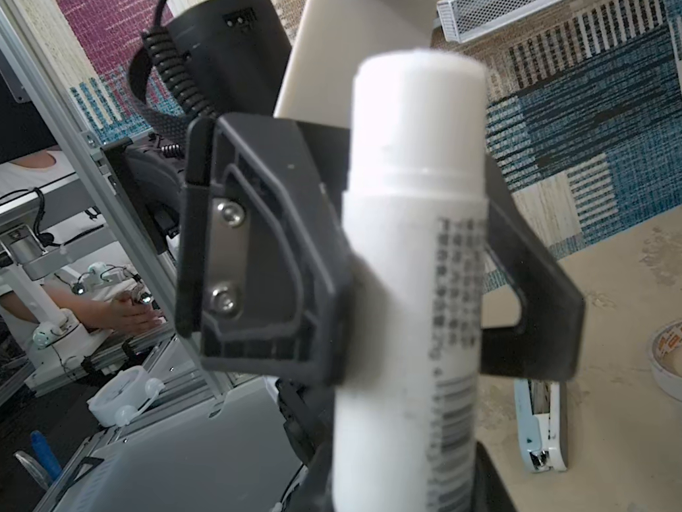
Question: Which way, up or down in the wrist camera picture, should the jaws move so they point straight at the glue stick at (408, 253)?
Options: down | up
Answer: up

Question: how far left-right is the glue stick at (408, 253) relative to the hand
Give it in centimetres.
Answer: 0.2 cm right

